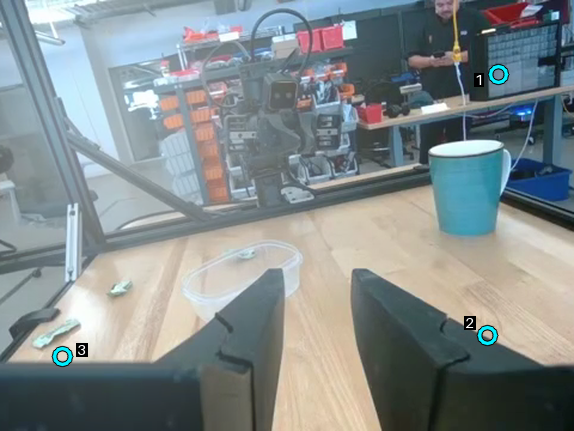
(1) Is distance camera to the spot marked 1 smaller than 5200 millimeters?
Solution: Yes
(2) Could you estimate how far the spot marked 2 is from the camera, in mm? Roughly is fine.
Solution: 352
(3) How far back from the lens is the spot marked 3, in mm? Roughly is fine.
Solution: 432
